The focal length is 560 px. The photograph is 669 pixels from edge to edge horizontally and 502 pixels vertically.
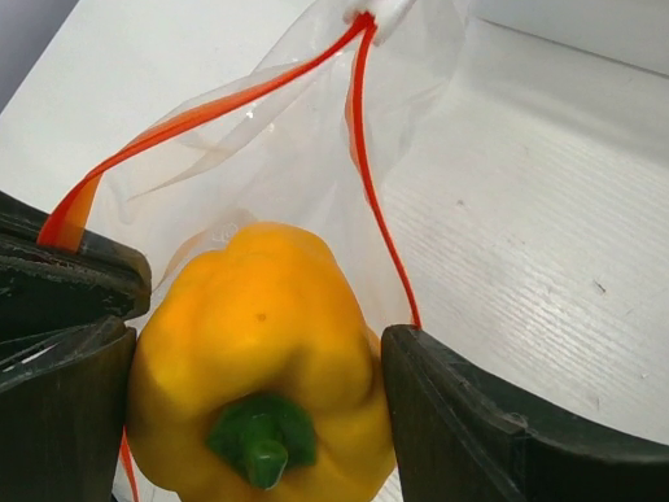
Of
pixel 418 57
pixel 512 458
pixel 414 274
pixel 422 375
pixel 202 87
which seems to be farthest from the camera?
pixel 202 87

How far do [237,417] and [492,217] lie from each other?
0.263 m

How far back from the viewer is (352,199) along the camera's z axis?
1.248ft

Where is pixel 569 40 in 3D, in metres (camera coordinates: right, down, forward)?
(0.137, -0.123, 0.349)

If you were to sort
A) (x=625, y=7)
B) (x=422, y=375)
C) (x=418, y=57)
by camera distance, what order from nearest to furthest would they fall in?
(x=422, y=375) → (x=625, y=7) → (x=418, y=57)

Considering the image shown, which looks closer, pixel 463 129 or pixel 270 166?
pixel 463 129

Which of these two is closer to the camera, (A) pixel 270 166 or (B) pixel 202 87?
(A) pixel 270 166

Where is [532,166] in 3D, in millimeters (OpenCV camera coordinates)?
(116, -50, 350)

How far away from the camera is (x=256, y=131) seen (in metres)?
0.408

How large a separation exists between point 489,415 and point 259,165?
33.9cm

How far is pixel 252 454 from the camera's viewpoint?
114 millimetres

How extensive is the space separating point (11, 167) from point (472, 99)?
16.01 inches

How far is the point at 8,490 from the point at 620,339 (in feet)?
1.028

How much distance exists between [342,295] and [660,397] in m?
0.242

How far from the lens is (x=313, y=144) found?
15.59 inches

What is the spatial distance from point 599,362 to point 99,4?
19.58 inches

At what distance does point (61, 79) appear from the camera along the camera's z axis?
494 mm

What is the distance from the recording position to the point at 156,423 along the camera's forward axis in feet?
0.385

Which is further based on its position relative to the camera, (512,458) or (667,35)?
(667,35)

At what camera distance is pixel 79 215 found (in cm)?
14.8

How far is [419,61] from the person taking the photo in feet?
1.275

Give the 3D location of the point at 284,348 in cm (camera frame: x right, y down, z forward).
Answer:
(-1.1, 2.0, 11.6)

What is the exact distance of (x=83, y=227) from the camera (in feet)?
0.497
